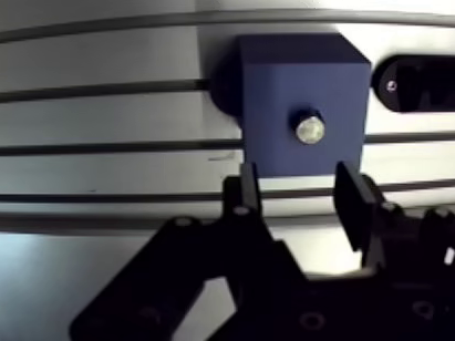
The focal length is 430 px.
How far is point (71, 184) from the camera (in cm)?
35.2
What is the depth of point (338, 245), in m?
0.371
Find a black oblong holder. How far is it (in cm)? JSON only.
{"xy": [422, 82], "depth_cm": 27.8}
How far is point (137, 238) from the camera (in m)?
0.361
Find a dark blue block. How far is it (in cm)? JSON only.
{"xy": [306, 70], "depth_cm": 23.3}
